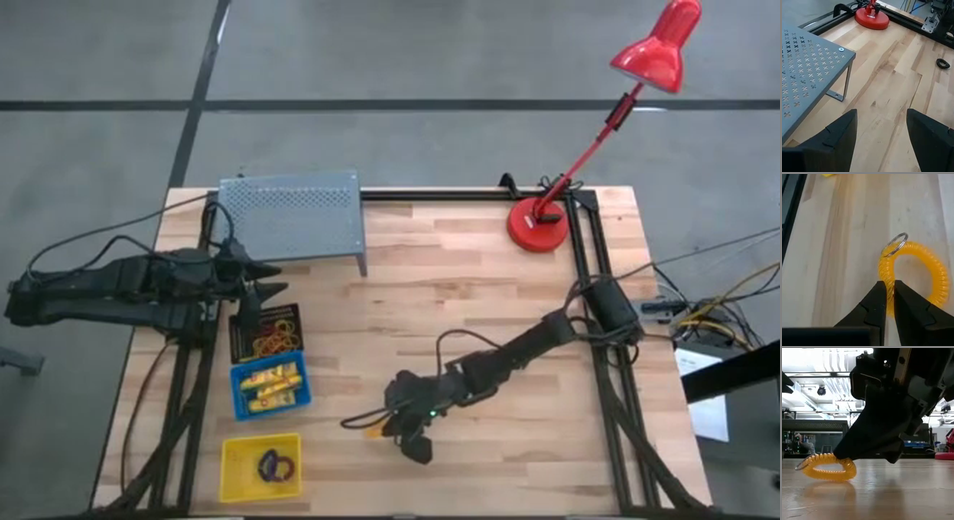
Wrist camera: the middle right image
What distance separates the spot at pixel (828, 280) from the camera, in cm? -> 18 cm
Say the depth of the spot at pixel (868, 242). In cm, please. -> 17 cm
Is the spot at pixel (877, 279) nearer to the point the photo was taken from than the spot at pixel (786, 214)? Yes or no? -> yes
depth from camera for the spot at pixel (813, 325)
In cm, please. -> 16 cm
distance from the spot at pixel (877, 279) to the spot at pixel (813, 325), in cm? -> 7 cm
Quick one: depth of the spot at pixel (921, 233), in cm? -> 14 cm
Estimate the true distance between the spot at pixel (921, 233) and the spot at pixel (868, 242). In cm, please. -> 5 cm
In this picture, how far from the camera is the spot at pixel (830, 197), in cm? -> 23 cm
